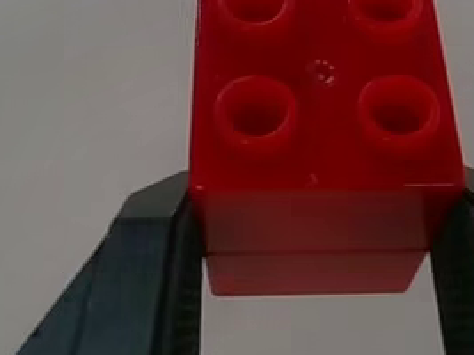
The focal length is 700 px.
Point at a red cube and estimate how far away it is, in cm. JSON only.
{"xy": [329, 171], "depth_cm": 8.1}
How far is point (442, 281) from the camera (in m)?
0.089
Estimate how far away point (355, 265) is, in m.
0.097
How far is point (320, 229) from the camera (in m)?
0.088
